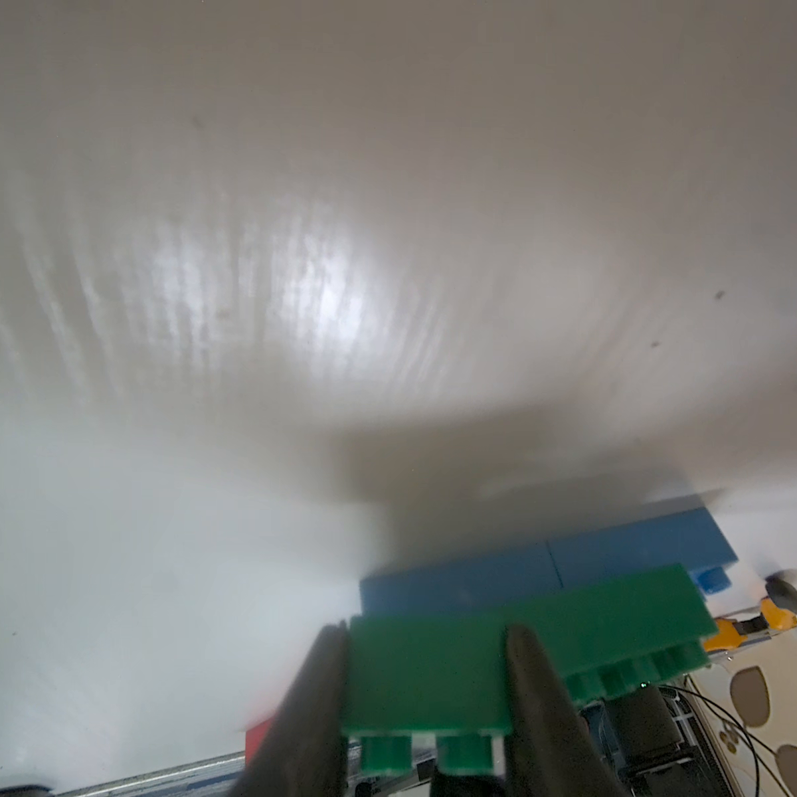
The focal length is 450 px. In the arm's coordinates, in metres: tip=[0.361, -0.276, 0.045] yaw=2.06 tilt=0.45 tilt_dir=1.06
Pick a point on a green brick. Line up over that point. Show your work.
Green brick: pixel (426, 673)
Going straight down, the gripper lands at: (399, 520)
Error right in the picture ≈ -0.002 m
Error up in the picture ≈ 0.013 m, after correcting for the viewing angle (in raw pixels, the point is below the landing spot)
Picture right, in the arm's axes = (cos(yaw), sin(yaw)) = (cos(2.06), sin(2.06)) = (-0.470, 0.883)
Picture up, in the arm's axes = (-sin(yaw), cos(yaw)) = (-0.883, -0.470)
Move = error right * picture right + error up * picture up = -0.002 * (-0.470, 0.883) + 0.013 * (-0.883, -0.470) = (-0.011, -0.008) m
Target = tip + move = (0.361, -0.276) + (-0.011, -0.008) = (0.350, -0.284) m
Distance to move = sqrt((-0.011)^2 + (-0.008)^2) = 0.014 m
Lined up to begin with (within 0.02 m)? 0.014 < 0.02, so yes
